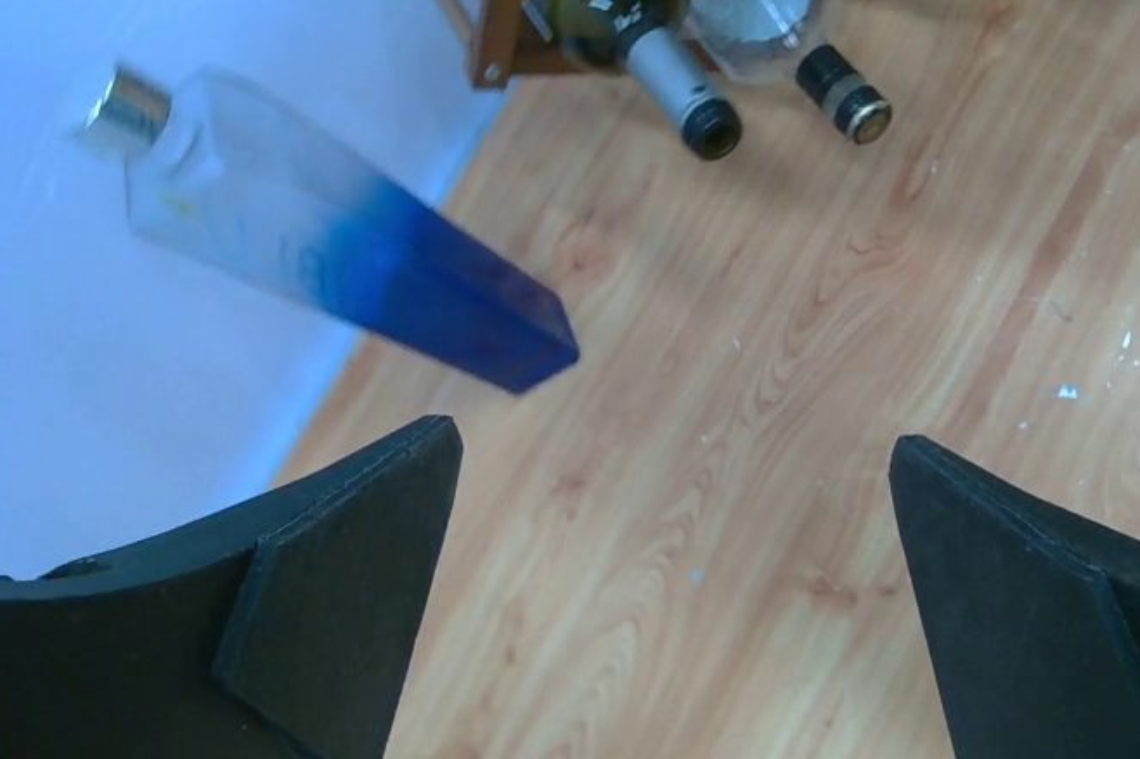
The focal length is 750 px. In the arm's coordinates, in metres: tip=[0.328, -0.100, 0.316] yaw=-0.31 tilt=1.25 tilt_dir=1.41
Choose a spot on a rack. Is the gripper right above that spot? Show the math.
Rack: pixel (508, 49)
Where the gripper would land: (908, 560)
Error right in the image ≈ -0.160 m
Error up in the image ≈ 0.253 m
Image right, in the arm's axes = (cos(yaw), sin(yaw)) = (cos(-0.31), sin(-0.31)) = (0.952, -0.305)
Image up, in the arm's axes = (-sin(yaw), cos(yaw)) = (0.305, 0.952)
Move = error right * image right + error up * image up = -0.160 * (0.952, -0.305) + 0.253 * (0.305, 0.952) = (-0.075, 0.290) m
Target = tip + move = (0.328, -0.100) + (-0.075, 0.290) = (0.253, 0.190) m
Length of the move = sqrt((-0.075)^2 + 0.290^2) = 0.300 m
Lined up (within 0.02 m)? 0.300 >= 0.02, so no
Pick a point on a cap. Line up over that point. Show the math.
Cap: pixel (120, 101)
Where the gripper would land: (908, 560)
Error right in the image ≈ -0.215 m
Error up in the image ≈ 0.137 m
Image right, in the arm's axes = (cos(yaw), sin(yaw)) = (cos(-0.31), sin(-0.31)) = (0.952, -0.305)
Image up, in the arm's axes = (-sin(yaw), cos(yaw)) = (0.305, 0.952)
Move = error right * image right + error up * image up = -0.215 * (0.952, -0.305) + 0.137 * (0.305, 0.952) = (-0.163, 0.196) m
Target = tip + move = (0.328, -0.100) + (-0.163, 0.196) = (0.165, 0.096) m
Length of the move = sqrt((-0.163)^2 + 0.196^2) = 0.255 m
Lined up already (within 0.02 m)? 0.255 >= 0.02, so no
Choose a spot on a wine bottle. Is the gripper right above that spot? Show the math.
Wine bottle: pixel (605, 4)
Where the gripper would land: (908, 560)
Error right in the image ≈ -0.099 m
Error up in the image ≈ 0.257 m
Image right, in the arm's axes = (cos(yaw), sin(yaw)) = (cos(-0.31), sin(-0.31)) = (0.952, -0.305)
Image up, in the arm's axes = (-sin(yaw), cos(yaw)) = (0.305, 0.952)
Move = error right * image right + error up * image up = -0.099 * (0.952, -0.305) + 0.257 * (0.305, 0.952) = (-0.016, 0.275) m
Target = tip + move = (0.328, -0.100) + (-0.016, 0.275) = (0.312, 0.175) m
Length of the move = sqrt((-0.016)^2 + 0.275^2) = 0.275 m
Lined up (within 0.02 m)? 0.275 >= 0.02, so no
